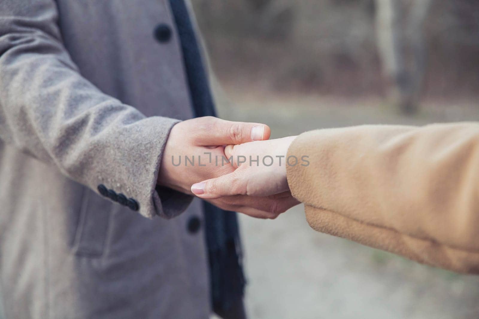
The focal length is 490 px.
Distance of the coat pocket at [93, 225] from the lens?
Around 580 mm
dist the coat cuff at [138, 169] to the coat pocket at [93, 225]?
Around 154 mm
